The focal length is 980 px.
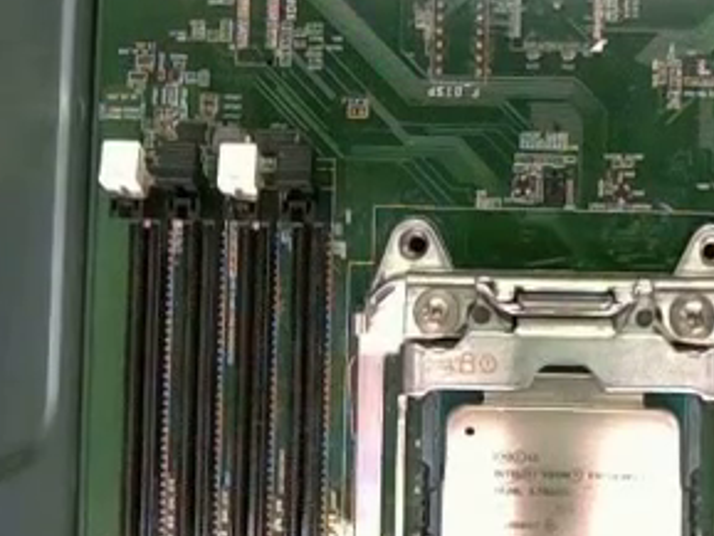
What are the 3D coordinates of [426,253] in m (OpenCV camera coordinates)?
(0.013, -0.003, 0.183)

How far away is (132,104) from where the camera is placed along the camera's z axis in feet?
0.632

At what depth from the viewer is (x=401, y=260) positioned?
0.603ft

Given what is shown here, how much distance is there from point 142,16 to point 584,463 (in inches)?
4.64

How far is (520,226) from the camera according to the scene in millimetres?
181

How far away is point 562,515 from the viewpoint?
0.173 meters

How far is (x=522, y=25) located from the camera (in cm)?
18.1

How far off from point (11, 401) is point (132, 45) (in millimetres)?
69

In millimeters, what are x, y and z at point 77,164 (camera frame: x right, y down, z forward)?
(-52, -20, 191)

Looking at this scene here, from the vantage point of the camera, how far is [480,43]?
0.182 meters

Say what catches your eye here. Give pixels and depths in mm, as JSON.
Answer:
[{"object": "silver cpu cover", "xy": [416, 423], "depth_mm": 183}, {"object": "silver-topped cpu", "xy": [567, 502], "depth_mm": 173}]

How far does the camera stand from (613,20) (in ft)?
0.584

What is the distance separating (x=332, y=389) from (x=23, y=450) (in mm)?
54

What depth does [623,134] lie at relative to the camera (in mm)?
178

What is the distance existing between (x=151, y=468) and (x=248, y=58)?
0.258 ft
